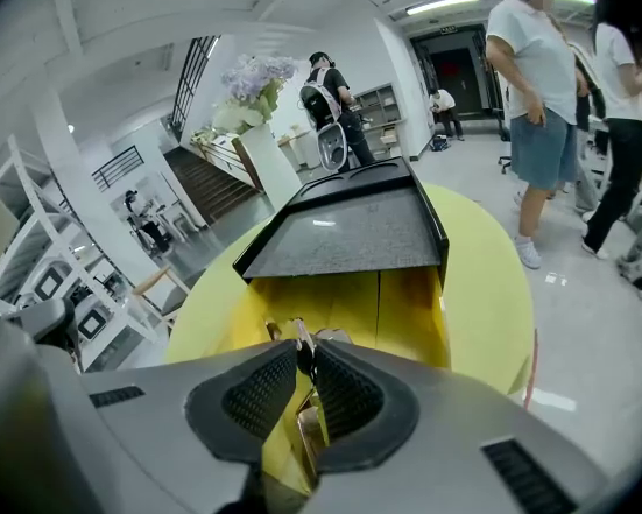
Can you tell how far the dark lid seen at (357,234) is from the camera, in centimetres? Maybe 17.1 centimetres.
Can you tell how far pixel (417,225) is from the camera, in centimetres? Maybe 14.5 centimetres.
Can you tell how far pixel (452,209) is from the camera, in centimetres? Maybe 24.4 centimetres.
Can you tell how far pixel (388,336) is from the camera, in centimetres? Maybe 13.9 centimetres.
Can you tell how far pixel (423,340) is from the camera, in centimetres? Maybe 12.4 centimetres.
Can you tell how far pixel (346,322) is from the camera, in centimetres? Maybe 16.4 centimetres.
